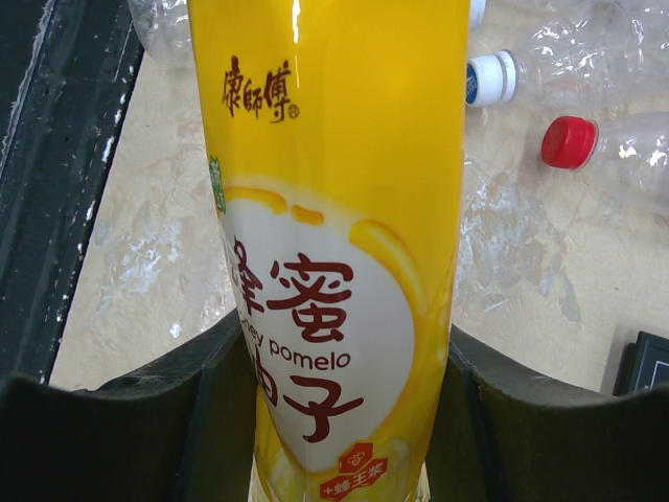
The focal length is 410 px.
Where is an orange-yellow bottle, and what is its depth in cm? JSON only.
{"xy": [332, 98], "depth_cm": 5.7}
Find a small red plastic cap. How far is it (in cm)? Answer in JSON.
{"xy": [570, 138], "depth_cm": 24.6}
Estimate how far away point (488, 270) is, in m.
0.282
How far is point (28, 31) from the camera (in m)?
0.273
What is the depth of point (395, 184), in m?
0.064
